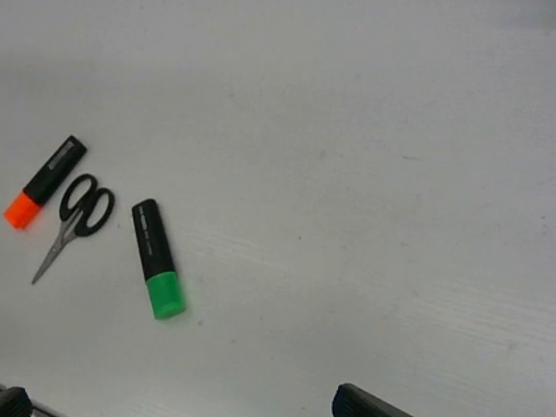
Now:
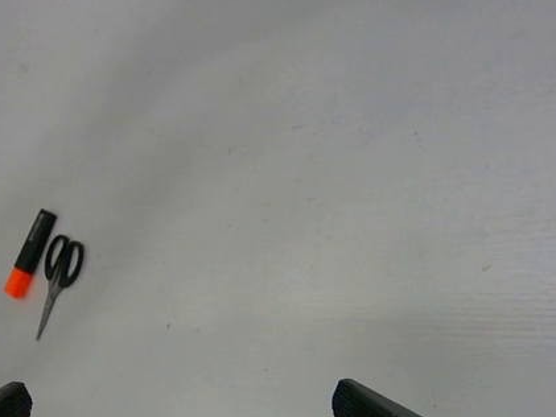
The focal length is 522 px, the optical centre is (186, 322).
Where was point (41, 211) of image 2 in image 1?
[70, 138]
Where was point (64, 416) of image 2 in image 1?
[48, 379]
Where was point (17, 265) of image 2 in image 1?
[26, 191]
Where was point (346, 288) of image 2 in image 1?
[419, 352]
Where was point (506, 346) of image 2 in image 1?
out of view
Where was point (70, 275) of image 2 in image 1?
[91, 225]
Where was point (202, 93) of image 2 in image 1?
[305, 73]
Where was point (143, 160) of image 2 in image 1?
[212, 124]
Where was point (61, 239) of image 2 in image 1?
[88, 180]
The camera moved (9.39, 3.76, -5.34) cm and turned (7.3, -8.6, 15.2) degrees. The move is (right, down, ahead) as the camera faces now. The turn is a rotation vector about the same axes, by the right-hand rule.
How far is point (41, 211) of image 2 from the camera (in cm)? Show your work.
In image 1: (70, 138)
Lens distortion: small
Without the rotation = (70, 138) rotated by (-7.3, 8.6, -15.2) degrees = (119, 237)
Disparity in x = 119 - 41 = 78 px
Pixels from centre = 119 - 186 = -67 px
Depth = (focal length * move right - pixels from centre * move ahead) / disparity = (522 * 9.39 - (-67) * (-5.34)) / 78 = (4901.58 - 357.78) / 78 = 4543.8 / 78 = 58.3 cm
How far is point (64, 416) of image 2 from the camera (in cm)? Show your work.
In image 1: (48, 379)
Lens distortion: small
Without the rotation = (48, 379) rotated by (-7.3, 8.6, -15.2) degrees = (154, 469)
Disparity in x = 154 - 64 = 90 px
Pixels from centre = 154 - 186 = -32 px
Depth = (focal length * move right - pixels from centre * move ahead) / disparity = (522 * 9.39 - (-32) * (-5.34)) / 90 = (4901.58 - 170.88) / 90 = 4730.7 / 90 = 52.6 cm
